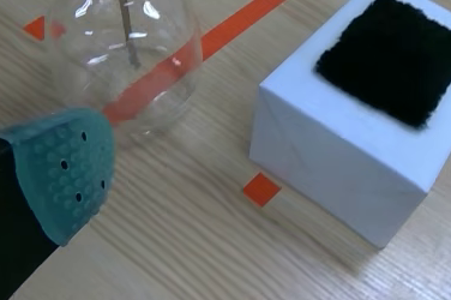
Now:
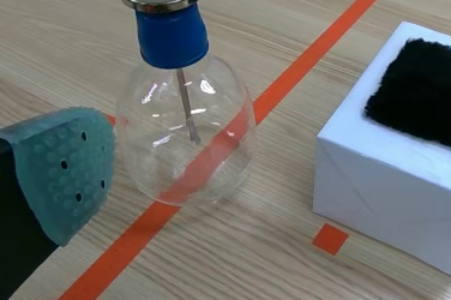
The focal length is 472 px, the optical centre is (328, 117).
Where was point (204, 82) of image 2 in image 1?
[148, 4]
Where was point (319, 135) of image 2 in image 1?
[262, 83]
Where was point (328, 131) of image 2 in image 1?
[272, 80]
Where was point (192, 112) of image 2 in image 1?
[131, 35]
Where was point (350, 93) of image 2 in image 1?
[306, 43]
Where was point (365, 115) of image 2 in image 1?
[315, 70]
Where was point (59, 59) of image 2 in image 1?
out of view
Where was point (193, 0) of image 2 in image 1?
out of view
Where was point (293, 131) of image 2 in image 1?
[245, 70]
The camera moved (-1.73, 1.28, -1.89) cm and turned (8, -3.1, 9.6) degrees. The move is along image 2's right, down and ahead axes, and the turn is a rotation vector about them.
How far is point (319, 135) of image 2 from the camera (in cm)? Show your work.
Same point in image 1: (262, 83)
Lens distortion: small
Without the rotation = (262, 83) rotated by (-8, 3.1, -9.6) degrees = (289, 158)
Shift in x = 289 − 319 = -30 px
Pixels from centre = 289 − 328 = -39 px
Depth = (focal length × move right − pixels from centre × move ahead) ÷ shift = (472 × (-1.73) − (-39) × (-1.89)) ÷ (-30) = (-816.56 − 73.71) ÷ (-30) = -890.27 ÷ (-30) = 29.7 cm
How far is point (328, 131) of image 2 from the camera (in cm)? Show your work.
Same point in image 1: (272, 80)
Lens distortion: small
Without the rotation = (272, 80) rotated by (-8, 3.1, -9.6) degrees = (298, 153)
Shift in x = 298 − 328 = -30 px
Pixels from centre = 298 − 328 = -30 px
Depth = (focal length × move right − pixels from centre × move ahead) ÷ shift = (472 × (-1.73) − (-30) × (-1.89)) ÷ (-30) = (-816.56 − 56.7) ÷ (-30) = -873.26 ÷ (-30) = 29.1 cm
